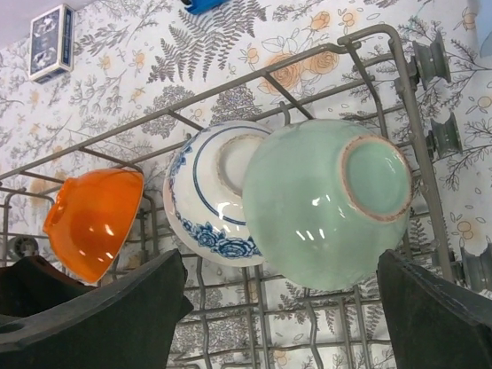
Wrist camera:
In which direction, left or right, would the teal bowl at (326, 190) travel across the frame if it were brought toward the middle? left
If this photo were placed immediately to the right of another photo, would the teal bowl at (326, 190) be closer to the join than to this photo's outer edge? no
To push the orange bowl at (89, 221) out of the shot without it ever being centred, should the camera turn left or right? right
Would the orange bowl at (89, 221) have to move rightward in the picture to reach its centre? yes
